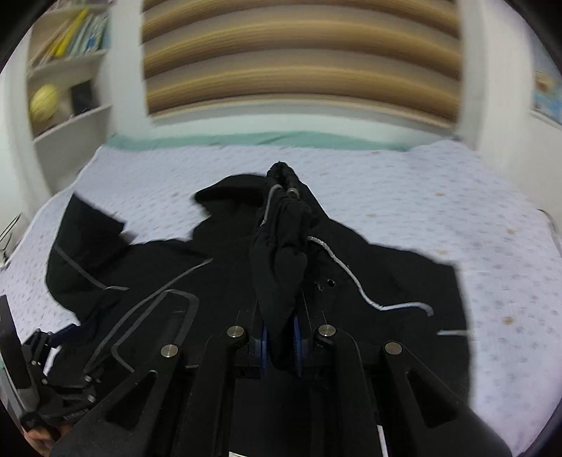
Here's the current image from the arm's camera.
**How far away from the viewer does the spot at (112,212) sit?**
584 millimeters

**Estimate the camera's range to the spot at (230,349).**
70 millimeters

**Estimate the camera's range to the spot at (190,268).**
375 millimeters

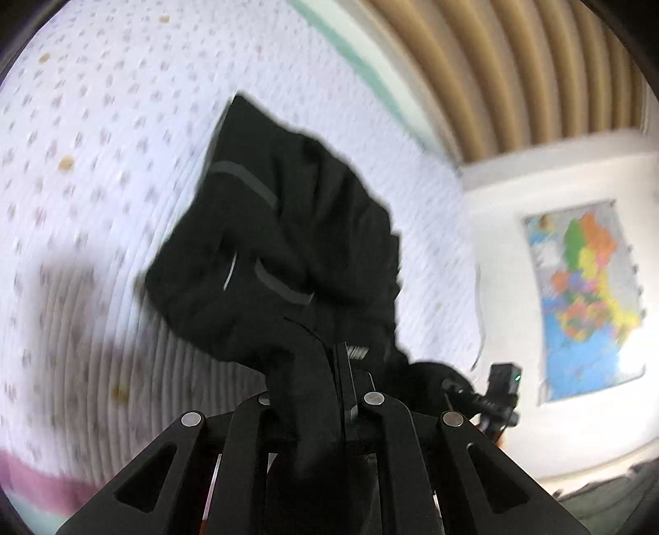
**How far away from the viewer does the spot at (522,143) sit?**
800 millimeters

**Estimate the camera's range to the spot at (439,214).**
881 millimeters

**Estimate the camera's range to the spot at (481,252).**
1093 millimeters

